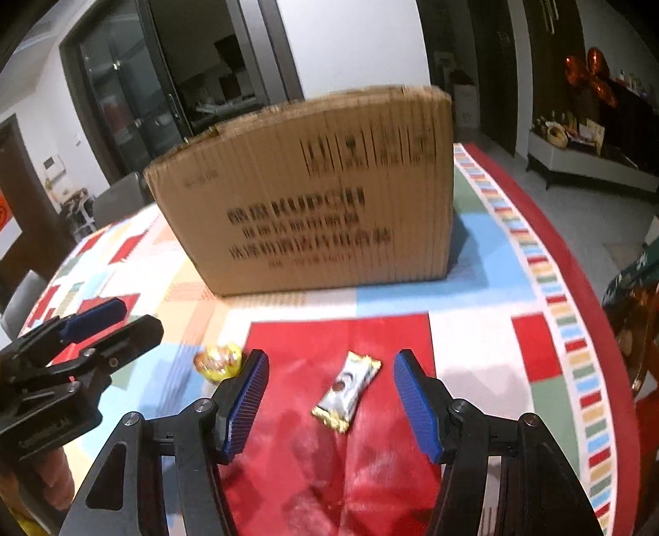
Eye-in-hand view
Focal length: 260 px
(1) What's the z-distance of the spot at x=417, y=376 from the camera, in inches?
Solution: About 3.6 inches.
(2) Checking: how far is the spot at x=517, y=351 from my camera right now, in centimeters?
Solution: About 15.5 centimeters.
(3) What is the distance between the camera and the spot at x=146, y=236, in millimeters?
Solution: About 466 millimeters.
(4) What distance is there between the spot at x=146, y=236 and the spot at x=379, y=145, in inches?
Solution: About 20.9 inches.
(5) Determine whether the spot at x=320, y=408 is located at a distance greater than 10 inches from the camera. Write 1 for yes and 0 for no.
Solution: 0
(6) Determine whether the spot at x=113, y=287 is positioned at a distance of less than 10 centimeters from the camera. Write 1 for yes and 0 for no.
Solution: 0
